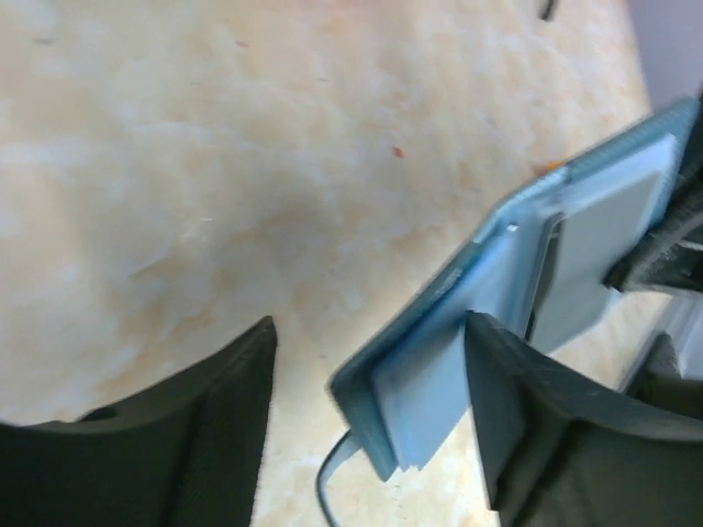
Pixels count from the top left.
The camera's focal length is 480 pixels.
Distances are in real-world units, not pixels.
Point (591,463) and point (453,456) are 0.267 m apart.
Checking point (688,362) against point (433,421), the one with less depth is point (433,421).
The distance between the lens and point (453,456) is 0.312 m.
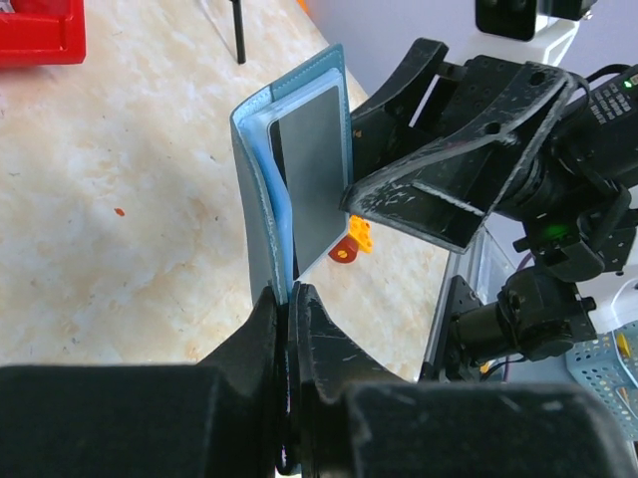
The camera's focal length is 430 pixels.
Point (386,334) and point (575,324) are 0.181 m apart.
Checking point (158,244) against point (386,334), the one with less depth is point (158,244).
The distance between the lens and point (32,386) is 0.032 m.
